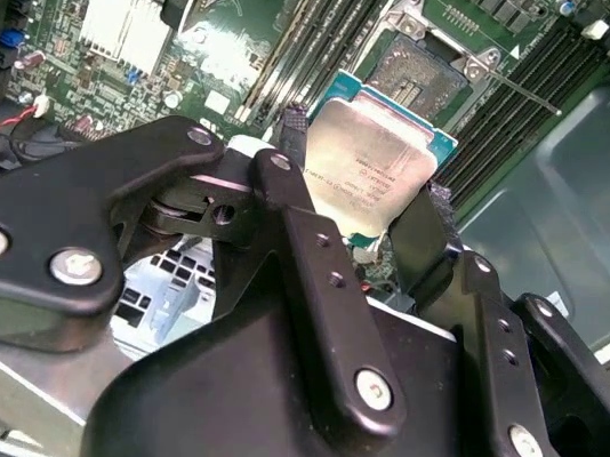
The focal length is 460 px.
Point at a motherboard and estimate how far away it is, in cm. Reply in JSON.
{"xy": [486, 31], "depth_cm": 25.2}
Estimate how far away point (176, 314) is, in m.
0.292
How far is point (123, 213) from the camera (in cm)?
8.2
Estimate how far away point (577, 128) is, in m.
0.270
